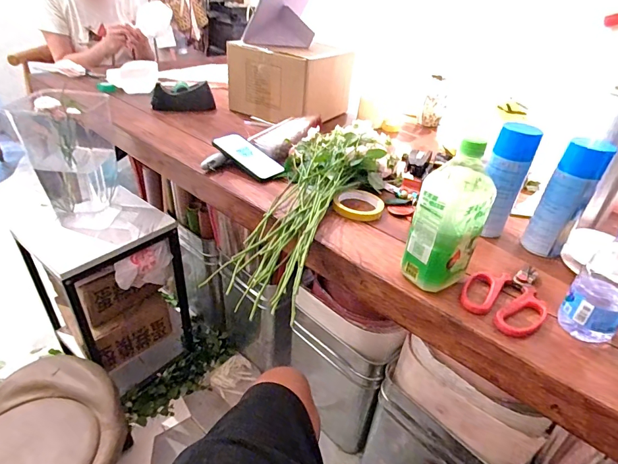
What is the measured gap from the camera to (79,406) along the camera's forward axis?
913 millimetres

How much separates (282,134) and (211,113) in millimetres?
337

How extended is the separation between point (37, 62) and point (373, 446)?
227.0 cm

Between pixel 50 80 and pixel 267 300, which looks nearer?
pixel 267 300

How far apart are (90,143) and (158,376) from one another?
74.0 cm

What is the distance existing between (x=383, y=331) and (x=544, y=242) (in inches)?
14.42

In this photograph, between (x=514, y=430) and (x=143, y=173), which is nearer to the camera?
(x=514, y=430)

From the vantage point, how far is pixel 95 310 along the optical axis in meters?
1.02

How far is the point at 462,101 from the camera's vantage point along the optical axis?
1.11m

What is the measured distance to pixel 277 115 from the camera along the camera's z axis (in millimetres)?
1085

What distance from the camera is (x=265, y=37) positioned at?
108.8cm

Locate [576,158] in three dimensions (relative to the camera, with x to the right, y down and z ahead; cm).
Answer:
(41.4, -11.4, 59.1)

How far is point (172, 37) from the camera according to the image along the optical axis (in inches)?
85.01

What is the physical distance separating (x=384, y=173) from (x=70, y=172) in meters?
0.76

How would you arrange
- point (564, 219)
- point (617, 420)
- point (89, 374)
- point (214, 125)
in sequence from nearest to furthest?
1. point (617, 420)
2. point (564, 219)
3. point (89, 374)
4. point (214, 125)

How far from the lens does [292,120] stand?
1.00 metres

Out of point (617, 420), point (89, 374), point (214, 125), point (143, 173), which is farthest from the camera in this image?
point (143, 173)

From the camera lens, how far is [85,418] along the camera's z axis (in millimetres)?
894

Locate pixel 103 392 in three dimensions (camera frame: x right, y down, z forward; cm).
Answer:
(-49.4, 38.6, 91.9)

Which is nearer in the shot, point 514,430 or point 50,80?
point 514,430

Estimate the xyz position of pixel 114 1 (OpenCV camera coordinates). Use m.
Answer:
(-0.837, -0.993, 1.645)

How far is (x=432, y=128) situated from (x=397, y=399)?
2.669 ft

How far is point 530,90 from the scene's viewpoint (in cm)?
102.6
